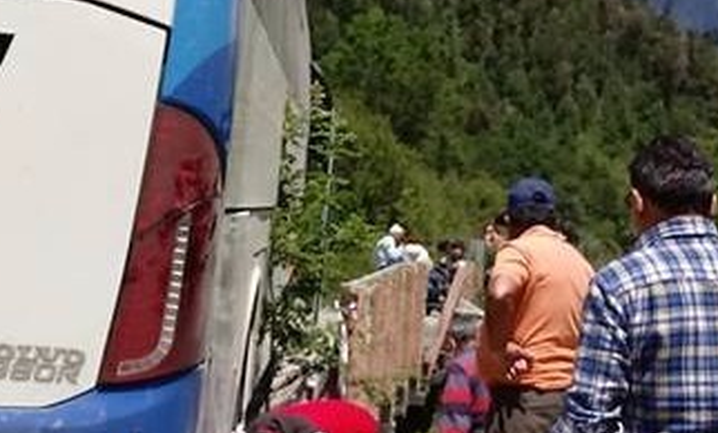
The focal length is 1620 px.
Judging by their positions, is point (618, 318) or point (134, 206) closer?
point (618, 318)

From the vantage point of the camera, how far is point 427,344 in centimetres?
2131

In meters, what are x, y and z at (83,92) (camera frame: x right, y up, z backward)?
(-0.92, 0.41, -5.39)

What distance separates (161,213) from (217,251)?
1.68 feet

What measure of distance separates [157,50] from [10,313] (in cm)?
101

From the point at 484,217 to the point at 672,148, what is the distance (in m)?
51.8

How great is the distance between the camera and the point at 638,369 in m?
3.93

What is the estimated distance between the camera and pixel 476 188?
58860 mm

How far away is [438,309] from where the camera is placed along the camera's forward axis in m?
24.4

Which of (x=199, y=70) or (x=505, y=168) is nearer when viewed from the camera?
(x=199, y=70)

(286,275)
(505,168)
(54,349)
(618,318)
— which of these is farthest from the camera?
(505,168)

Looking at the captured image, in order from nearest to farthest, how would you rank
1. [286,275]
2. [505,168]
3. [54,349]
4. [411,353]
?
[54,349], [286,275], [411,353], [505,168]

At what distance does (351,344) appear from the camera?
15.7m

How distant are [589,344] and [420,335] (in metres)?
16.5

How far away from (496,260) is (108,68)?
173 cm

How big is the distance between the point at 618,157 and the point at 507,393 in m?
72.3

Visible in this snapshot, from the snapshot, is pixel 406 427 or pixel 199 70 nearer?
pixel 199 70

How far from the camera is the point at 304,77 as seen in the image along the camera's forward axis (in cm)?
1311

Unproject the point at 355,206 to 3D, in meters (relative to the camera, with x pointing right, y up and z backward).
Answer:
(-0.03, 0.09, -14.82)

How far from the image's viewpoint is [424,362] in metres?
20.9

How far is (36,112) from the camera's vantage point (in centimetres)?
538

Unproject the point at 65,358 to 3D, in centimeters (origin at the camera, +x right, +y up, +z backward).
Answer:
(-99, -48, -543)

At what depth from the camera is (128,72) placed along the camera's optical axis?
541 cm
